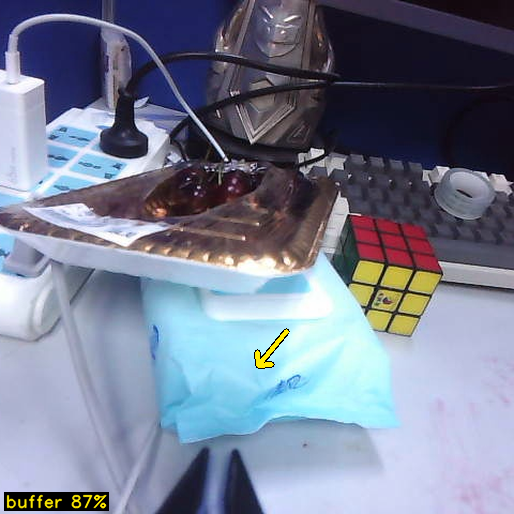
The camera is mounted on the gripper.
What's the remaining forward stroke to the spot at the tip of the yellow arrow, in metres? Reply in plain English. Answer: Roughly 0.110 m.
